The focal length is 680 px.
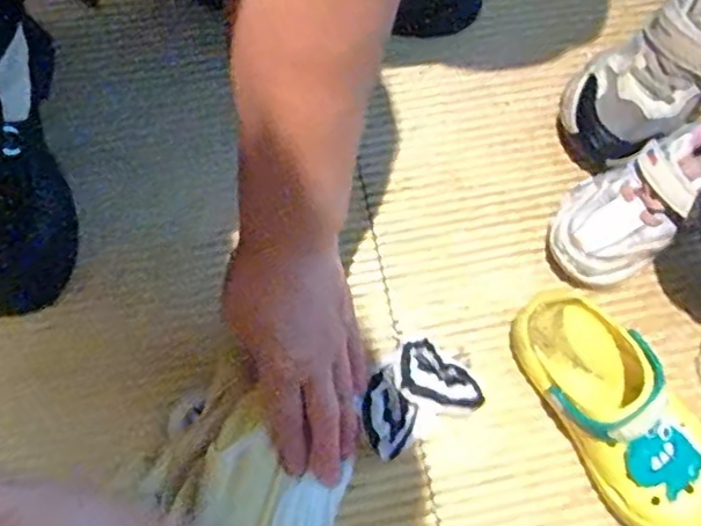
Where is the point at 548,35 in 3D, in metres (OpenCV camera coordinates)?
(0.175, -0.201, 0.592)

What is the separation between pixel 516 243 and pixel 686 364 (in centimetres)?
15.2

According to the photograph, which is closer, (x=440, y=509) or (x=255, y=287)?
(x=255, y=287)

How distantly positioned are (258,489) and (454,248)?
8.92 inches

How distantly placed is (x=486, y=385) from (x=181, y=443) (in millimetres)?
215

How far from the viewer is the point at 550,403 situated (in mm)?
462

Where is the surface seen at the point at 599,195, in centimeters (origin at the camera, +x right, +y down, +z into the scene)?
(18.2, -5.0, 49.1)

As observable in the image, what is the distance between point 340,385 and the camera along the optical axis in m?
0.438

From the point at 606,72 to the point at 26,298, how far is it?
478 mm

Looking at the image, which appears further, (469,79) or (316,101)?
(469,79)

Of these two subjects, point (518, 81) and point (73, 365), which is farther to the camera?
point (518, 81)

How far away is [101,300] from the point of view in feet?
1.678

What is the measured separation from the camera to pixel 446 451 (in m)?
0.471

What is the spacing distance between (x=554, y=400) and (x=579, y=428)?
0.024m

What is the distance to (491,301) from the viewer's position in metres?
0.509

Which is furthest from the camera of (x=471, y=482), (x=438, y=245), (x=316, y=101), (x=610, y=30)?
(x=610, y=30)

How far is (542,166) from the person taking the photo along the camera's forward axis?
55.0cm

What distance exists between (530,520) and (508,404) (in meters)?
0.077

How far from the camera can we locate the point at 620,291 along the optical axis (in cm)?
50.1

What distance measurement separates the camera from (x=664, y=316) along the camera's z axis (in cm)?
50.6

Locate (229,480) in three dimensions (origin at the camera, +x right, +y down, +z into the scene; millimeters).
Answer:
(-76, 137, 436)

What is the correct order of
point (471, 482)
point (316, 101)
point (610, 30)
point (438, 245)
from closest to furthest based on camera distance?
1. point (316, 101)
2. point (471, 482)
3. point (438, 245)
4. point (610, 30)

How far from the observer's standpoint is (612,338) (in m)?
0.472
